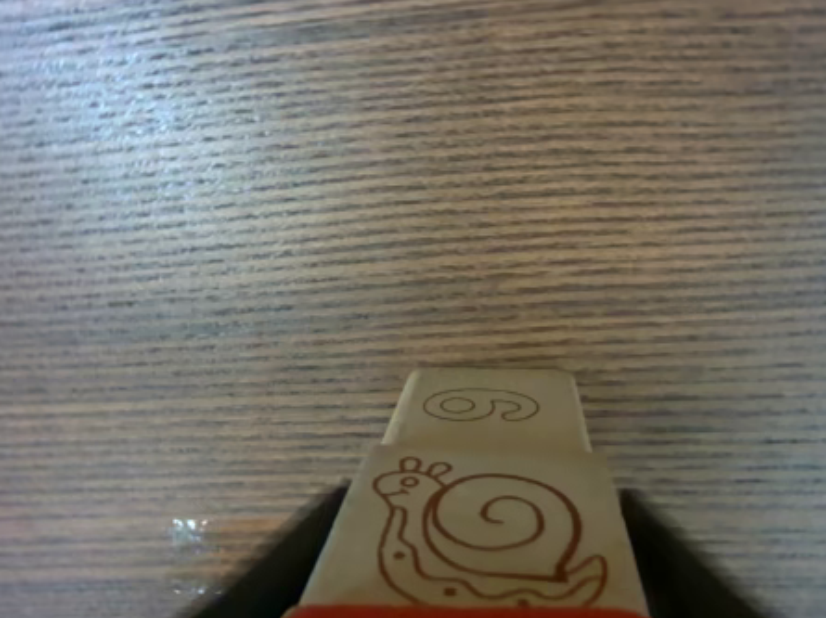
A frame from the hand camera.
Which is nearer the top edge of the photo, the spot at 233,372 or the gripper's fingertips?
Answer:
the spot at 233,372
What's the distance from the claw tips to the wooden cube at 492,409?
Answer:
0.02 meters
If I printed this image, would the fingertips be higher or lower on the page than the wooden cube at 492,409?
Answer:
lower
